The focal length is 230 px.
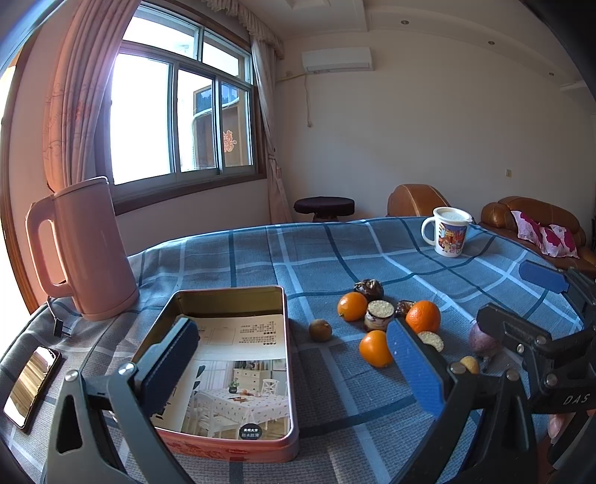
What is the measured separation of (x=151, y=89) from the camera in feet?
3.168

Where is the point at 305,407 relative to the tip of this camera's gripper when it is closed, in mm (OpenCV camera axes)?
(12, 100, 39)

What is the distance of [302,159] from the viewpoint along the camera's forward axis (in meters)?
2.505

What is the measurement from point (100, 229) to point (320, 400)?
396mm

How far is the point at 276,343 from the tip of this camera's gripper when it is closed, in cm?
13.8

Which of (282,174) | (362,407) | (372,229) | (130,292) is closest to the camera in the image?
(362,407)

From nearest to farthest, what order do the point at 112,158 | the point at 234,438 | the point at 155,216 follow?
the point at 234,438
the point at 112,158
the point at 155,216

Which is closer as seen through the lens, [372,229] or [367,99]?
[372,229]

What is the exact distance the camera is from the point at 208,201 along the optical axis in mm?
1594

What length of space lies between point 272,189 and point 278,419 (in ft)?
8.057

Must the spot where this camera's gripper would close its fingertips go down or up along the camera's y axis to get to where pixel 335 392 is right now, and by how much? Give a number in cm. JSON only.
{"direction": "down", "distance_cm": 9.2}

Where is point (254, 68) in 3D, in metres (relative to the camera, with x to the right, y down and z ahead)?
(-0.403, -2.024, 1.832)

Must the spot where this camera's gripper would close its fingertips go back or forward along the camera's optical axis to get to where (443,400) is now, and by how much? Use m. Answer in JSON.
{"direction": "back", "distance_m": 0.078}

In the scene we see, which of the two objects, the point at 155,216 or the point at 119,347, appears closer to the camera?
the point at 119,347

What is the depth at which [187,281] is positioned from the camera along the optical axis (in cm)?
38.9

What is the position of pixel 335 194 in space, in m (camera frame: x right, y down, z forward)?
(0.512, -0.699, 2.538)

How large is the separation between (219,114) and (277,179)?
3.272 feet

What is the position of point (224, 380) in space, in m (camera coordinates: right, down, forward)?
(-0.068, 0.126, 0.197)

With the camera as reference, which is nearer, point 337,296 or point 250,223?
point 337,296

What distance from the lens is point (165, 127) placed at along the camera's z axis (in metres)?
1.180

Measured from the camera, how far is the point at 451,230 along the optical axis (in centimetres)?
41.1

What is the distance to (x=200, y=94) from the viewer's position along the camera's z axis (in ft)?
4.589

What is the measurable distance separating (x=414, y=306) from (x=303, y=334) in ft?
0.446

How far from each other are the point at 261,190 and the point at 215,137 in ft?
2.651

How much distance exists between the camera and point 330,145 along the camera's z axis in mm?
2348

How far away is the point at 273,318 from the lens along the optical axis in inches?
11.50

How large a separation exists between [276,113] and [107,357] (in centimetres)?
284.4
